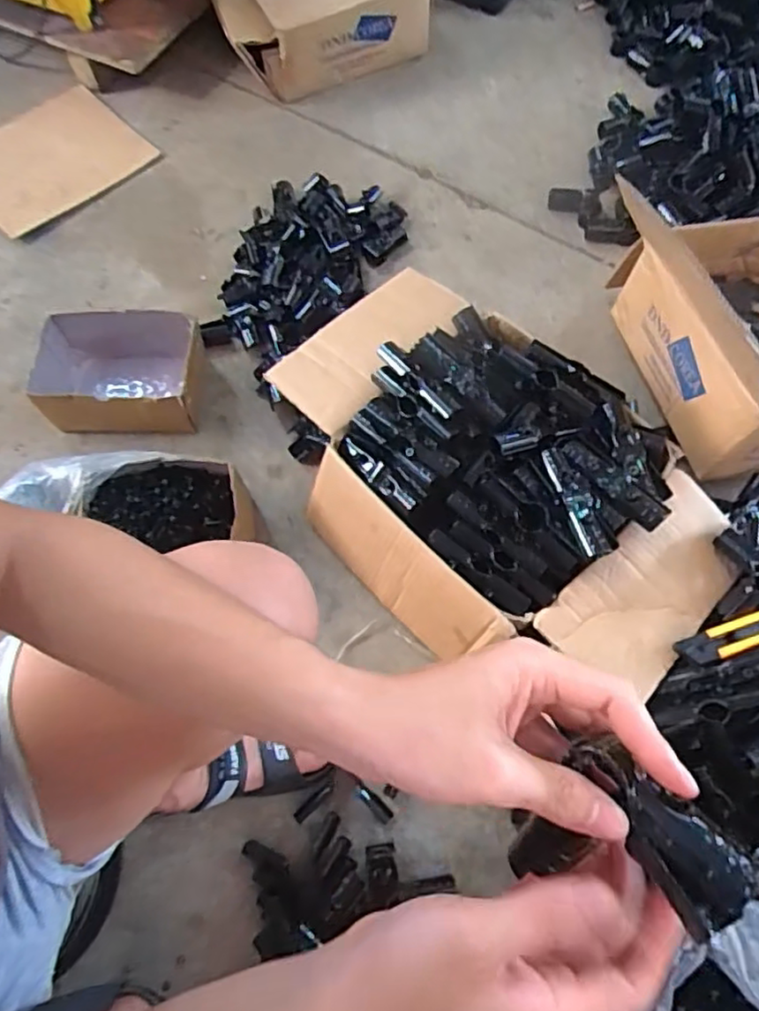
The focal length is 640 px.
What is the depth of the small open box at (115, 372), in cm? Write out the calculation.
Edge pixels: (29, 373), (201, 373)
True span ≈ 24.3 cm
Span in pixels = 201 - 29 = 172 px
Distance from the camera = focal length · true span / span in pixels = 640 · 24.3 / 172 = 90.4 cm
